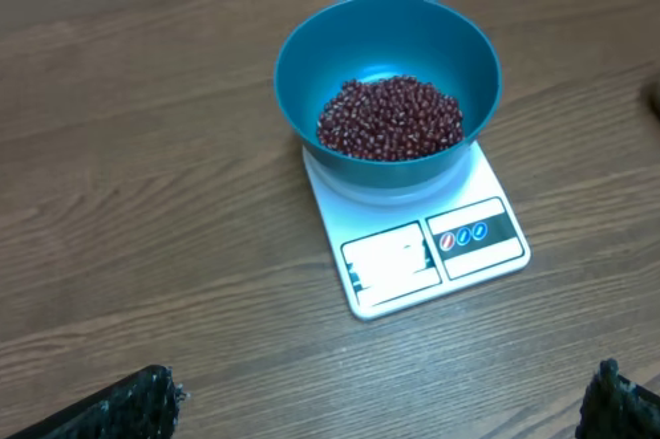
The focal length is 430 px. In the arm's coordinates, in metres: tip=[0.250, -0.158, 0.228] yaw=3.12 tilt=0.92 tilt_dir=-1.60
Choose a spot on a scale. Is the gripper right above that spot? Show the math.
Scale: at (420, 252)
Spot straight below the gripper: (378, 436)
Offset right in the picture ≈ 0.030 m
Offset up in the picture ≈ 0.136 m
Picture right, in the arm's axes = (cos(yaw), sin(yaw)) = (cos(3.12), sin(3.12)) = (-1.000, 0.022)
Picture up, in the arm's axes = (-sin(yaw), cos(yaw)) = (-0.022, -1.000)
Move = offset right × picture right + offset up × picture up = 0.030 × (-1.000, 0.022) + 0.136 × (-0.022, -1.000) = (-0.033, -0.135) m
Goal = tip + move = (0.250, -0.158) + (-0.033, -0.135) = (0.217, -0.293) m
Length of the move = √((-0.033)² + (-0.135)²) = 0.139 m
Lined up (within 0.02 m)? 0.139 ≥ 0.02, so no
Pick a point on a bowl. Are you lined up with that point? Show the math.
Bowl: at (480, 66)
Spot straight below the gripper: (378, 436)
Offset right in the picture ≈ 0.075 m
Offset up in the picture ≈ 0.267 m
Picture right, in the arm's axes = (cos(yaw), sin(yaw)) = (cos(3.12), sin(3.12)) = (-1.000, 0.022)
Picture up, in the arm's axes = (-sin(yaw), cos(yaw)) = (-0.022, -1.000)
Move = offset right × picture right + offset up × picture up = 0.075 × (-1.000, 0.022) + 0.267 × (-0.022, -1.000) = (-0.081, -0.265) m
Goal = tip + move = (0.250, -0.158) + (-0.081, -0.265) = (0.169, -0.423) m
Length of the move = √((-0.081)² + (-0.265)²) = 0.277 m
Lined up (within 0.02 m)? 0.277 ≥ 0.02, so no
